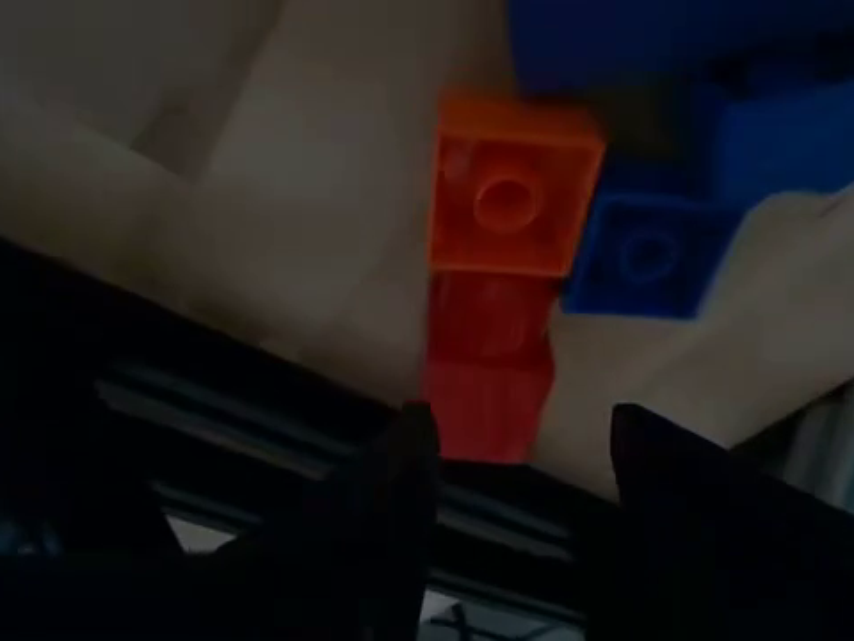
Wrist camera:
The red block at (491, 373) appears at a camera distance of 0.140m.
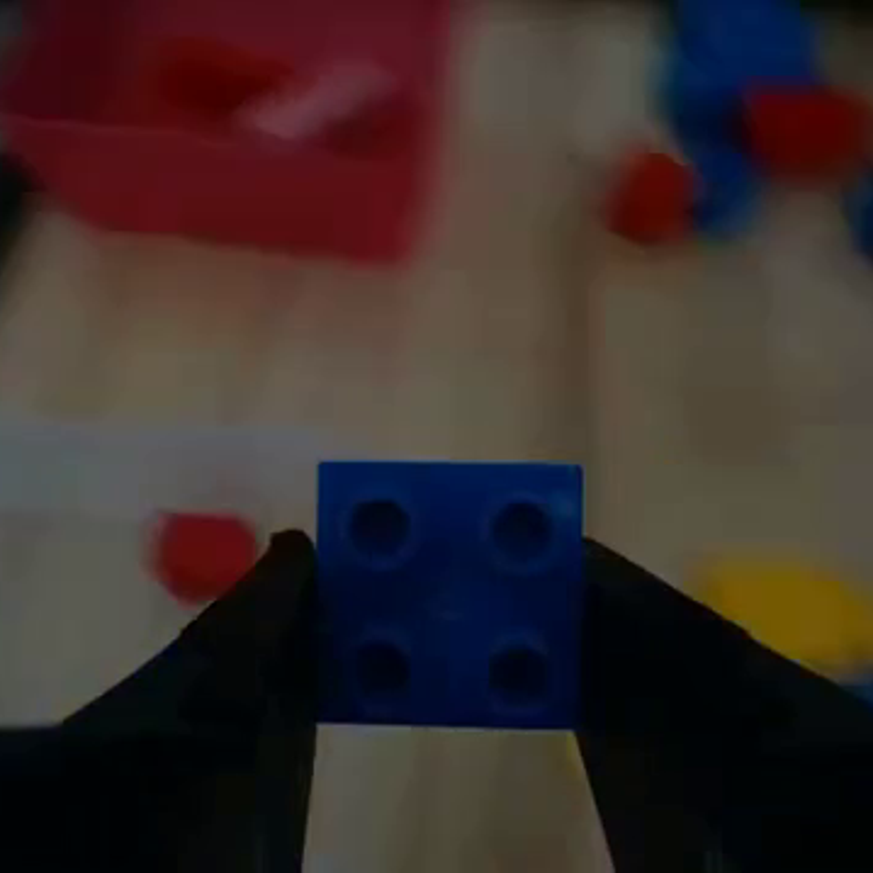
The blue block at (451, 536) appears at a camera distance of 0.088m.
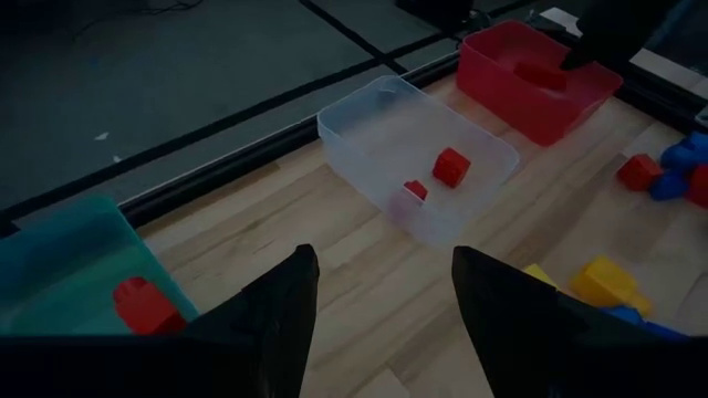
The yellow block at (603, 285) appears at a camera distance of 0.317m.
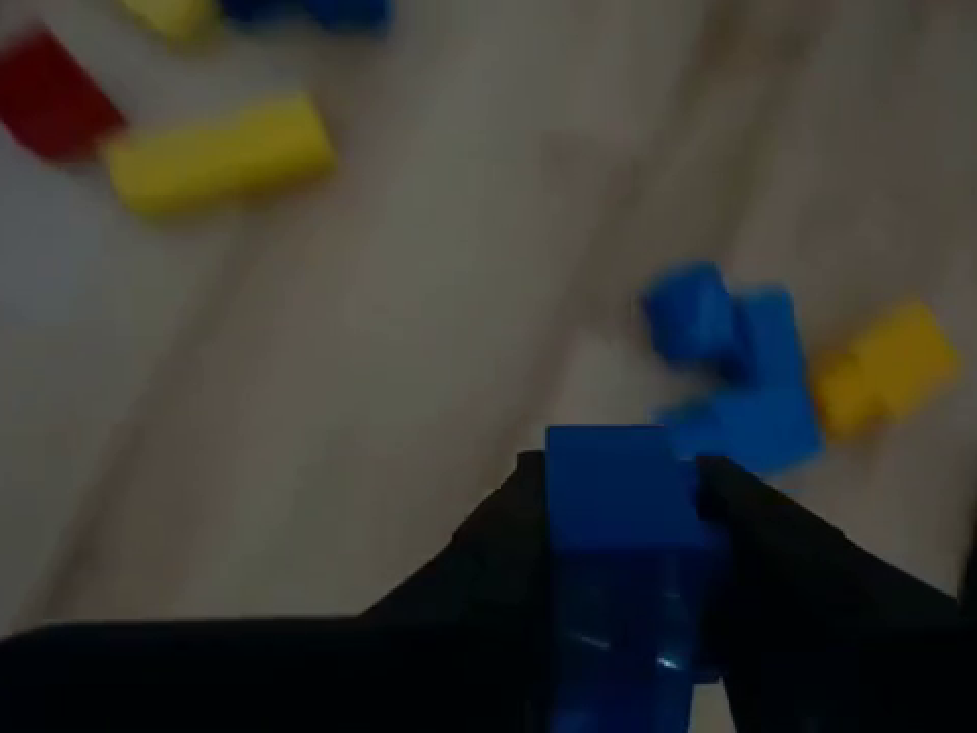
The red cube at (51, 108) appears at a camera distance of 0.225m.
